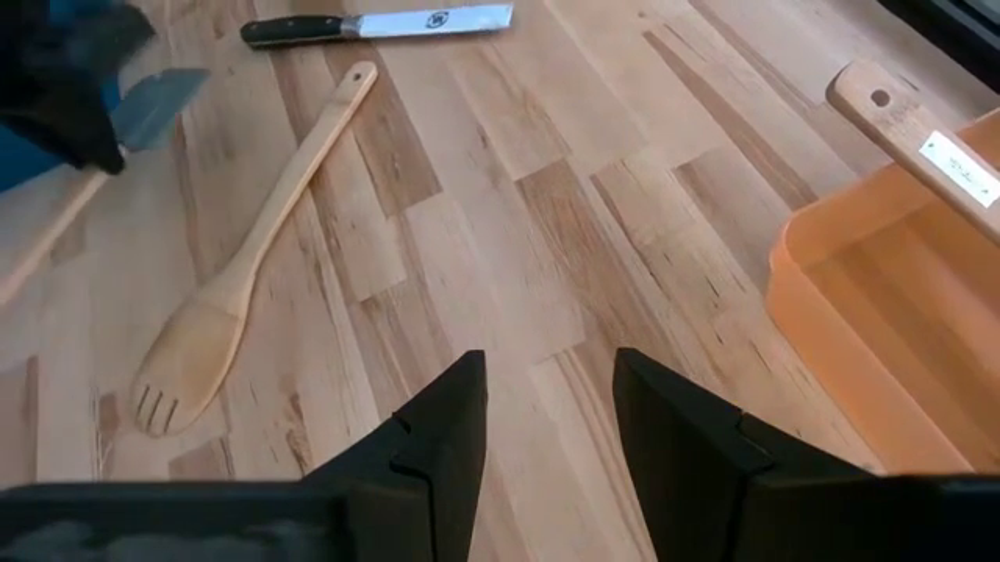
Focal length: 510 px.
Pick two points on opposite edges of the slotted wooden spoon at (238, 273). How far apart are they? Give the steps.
Physical size ~ 30.3 cm
Edge pixels: (147, 433), (359, 63)
Size in the image = sqrt((359 - 147)**2 + (433 - 63)**2) = 426 px
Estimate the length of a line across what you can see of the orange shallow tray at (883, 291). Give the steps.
Physical size ~ 13.6 cm
Edge pixels: (883, 169), (883, 461)
Size in the image = 461 - 169 = 292 px
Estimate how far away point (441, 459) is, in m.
0.063
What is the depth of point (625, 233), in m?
0.307
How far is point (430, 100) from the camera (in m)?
0.382
